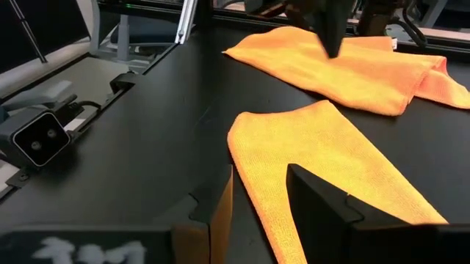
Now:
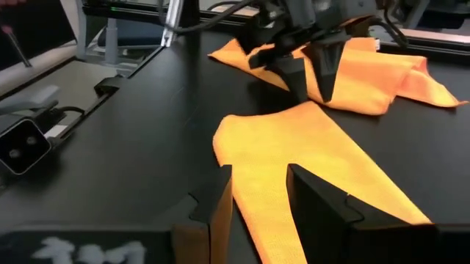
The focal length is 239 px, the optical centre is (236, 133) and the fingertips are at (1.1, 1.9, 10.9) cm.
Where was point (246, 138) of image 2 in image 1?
[261, 136]
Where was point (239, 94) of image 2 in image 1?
[254, 92]
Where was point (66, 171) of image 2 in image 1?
[83, 165]
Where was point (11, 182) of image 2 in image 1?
[32, 173]
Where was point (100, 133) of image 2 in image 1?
[116, 128]
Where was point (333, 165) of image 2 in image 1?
[348, 164]
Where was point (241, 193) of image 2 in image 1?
[256, 190]
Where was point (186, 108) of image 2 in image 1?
[200, 104]
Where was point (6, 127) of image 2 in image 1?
[29, 119]
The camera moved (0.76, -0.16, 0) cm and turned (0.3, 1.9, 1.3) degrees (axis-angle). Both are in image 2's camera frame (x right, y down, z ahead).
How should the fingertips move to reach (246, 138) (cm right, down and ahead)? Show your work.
Same point in image 1: (261, 136)
Lens distortion: small
Without the rotation = (261, 136) rotated by (-0.3, -1.9, -1.3) degrees = (253, 137)
Parallax in x = 253 - 246 = 7 px, too small to triangulate
Depth by eye ~ 27.8 cm
Right of the camera = (x - centre x) * depth / focal length = (246 - 236) * 27.8 / 239 = 1.2 cm
Down from the camera = (y - centre y) * depth / focal length = (138 - 133) * 27.8 / 239 = 0.6 cm
Offset = (right, down, depth) - fingertips = (1.2, 0.6, 27.8) - (1.1, 1.9, 10.9) = (0.1, -1.3, 16.9) cm
Between the fingers? no
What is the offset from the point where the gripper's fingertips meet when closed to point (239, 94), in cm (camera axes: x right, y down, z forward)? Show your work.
Same point in image 1: (254, 92)
Lens distortion: small
Without the rotation = (254, 92) rotated by (-0.3, -1.9, -1.3) degrees = (245, 93)
Parallax in x = 245 - 239 = 6 px, too small to triangulate
Depth by eye ~ 34.9 cm
Right of the camera ~ 0.3 cm
Down from the camera ~ -5.6 cm
Offset = (right, down, depth) - fingertips = (0.3, -5.6, 34.9) - (1.1, 1.9, 10.9) = (-0.8, -7.5, 24.0) cm
Between the fingers? no
